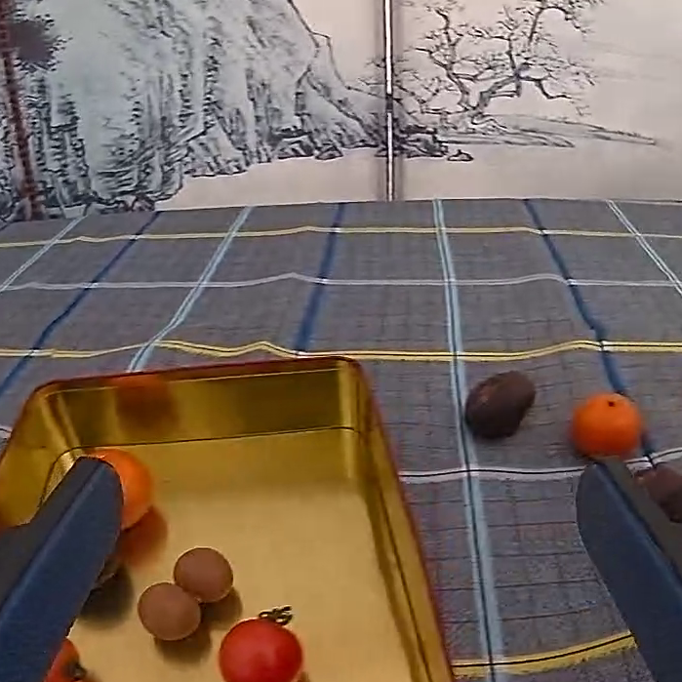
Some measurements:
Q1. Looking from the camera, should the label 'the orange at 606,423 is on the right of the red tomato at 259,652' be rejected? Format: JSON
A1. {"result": "no"}

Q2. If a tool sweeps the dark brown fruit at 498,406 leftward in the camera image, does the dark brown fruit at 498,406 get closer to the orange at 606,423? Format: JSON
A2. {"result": "no"}

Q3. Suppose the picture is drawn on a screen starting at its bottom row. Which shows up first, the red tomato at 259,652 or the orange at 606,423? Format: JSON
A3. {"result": "the red tomato"}

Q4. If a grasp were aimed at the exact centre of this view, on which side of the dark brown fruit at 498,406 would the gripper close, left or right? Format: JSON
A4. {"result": "left"}

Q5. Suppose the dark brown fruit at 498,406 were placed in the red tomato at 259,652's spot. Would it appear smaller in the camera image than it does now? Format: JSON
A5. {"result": "no"}

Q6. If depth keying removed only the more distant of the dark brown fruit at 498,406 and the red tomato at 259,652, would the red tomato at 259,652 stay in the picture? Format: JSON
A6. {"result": "yes"}

